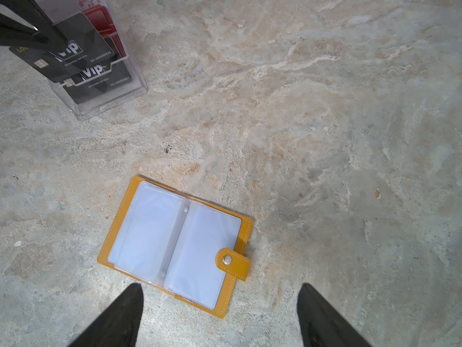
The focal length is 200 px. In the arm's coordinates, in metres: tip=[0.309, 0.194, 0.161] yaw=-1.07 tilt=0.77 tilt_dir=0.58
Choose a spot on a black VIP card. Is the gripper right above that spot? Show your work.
Black VIP card: pixel (76, 48)
Spot straight below the gripper: (223, 268)
Error right in the picture: about -0.160 m
Error up in the picture: about 0.221 m
Picture right, in the arm's axes = (cos(yaw), sin(yaw)) = (cos(-1.07), sin(-1.07)) = (0.480, -0.877)
Picture up, in the arm's axes = (-sin(yaw), cos(yaw)) = (0.877, 0.480)
Move = error right * picture right + error up * picture up = -0.160 * (0.480, -0.877) + 0.221 * (0.877, 0.480) = (0.117, 0.246) m
Target = tip + move = (0.309, 0.194) + (0.117, 0.246) = (0.426, 0.440) m
Distance to move = sqrt(0.117^2 + 0.246^2) = 0.272 m
Lined up (within 0.02 m)? 0.272 >= 0.02, so no
